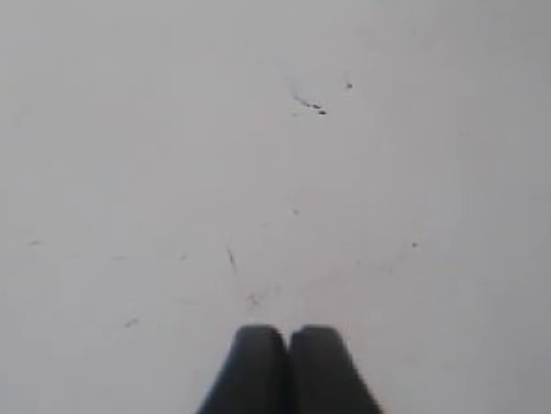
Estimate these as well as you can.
Prompt: distance from camera to the spot at pixel (178, 133)?
1: 32cm 2: 69cm
Response: 1

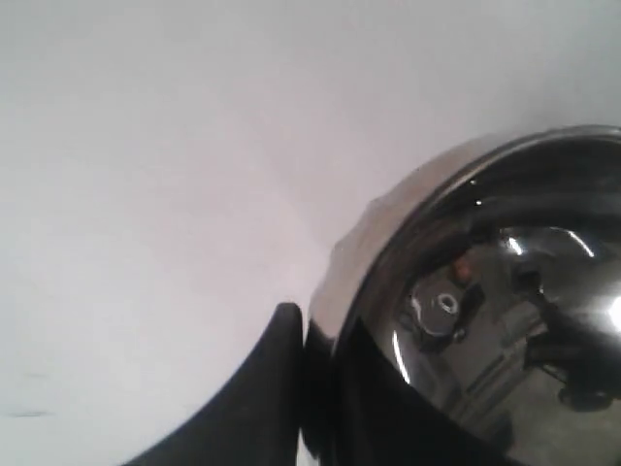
Prompt: distance from camera to the spot at pixel (113, 317)?
1: 61cm 2: 12cm 3: 21cm 4: 36cm
Response: 3

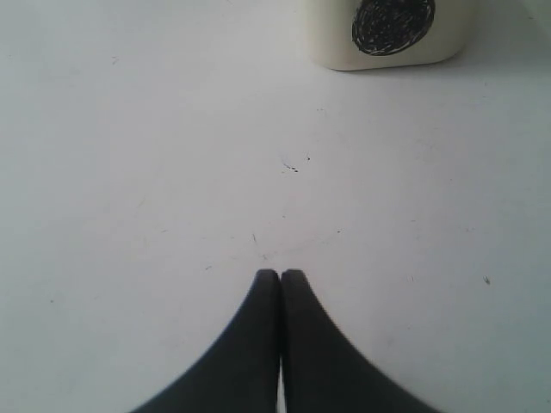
Prompt: distance from camera to the spot at pixel (438, 317)?
1: 16cm 2: 12cm 3: 23cm 4: 33cm
Response: 3

